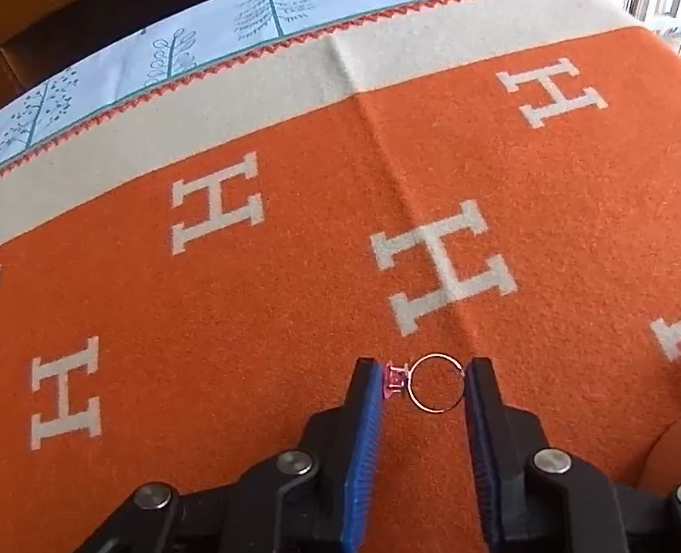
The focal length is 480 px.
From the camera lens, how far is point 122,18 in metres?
0.831

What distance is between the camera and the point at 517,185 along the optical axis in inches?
7.21

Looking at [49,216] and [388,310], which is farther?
[49,216]

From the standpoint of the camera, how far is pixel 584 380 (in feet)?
0.460

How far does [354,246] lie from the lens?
18.5cm

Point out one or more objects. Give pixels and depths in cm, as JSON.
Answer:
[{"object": "orange blanket", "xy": [253, 345], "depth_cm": 17.4}, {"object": "pink stone", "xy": [396, 377], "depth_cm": 15.7}]

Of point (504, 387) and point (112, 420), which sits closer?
point (504, 387)

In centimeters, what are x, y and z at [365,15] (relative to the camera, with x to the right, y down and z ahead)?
(1.1, -17.2, 27.9)

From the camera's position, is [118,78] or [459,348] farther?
[118,78]

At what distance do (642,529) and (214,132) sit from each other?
0.805ft

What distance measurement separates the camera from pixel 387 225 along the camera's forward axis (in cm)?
18.7

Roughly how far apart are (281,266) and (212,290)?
3.1cm

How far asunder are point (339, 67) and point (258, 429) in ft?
0.629

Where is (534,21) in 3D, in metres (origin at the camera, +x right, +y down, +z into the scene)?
(0.113, -0.156, 0.240)

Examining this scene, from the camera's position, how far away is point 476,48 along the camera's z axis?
234mm

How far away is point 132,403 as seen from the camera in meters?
0.172

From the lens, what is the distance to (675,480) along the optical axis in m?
0.092

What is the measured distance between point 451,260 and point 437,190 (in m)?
0.034
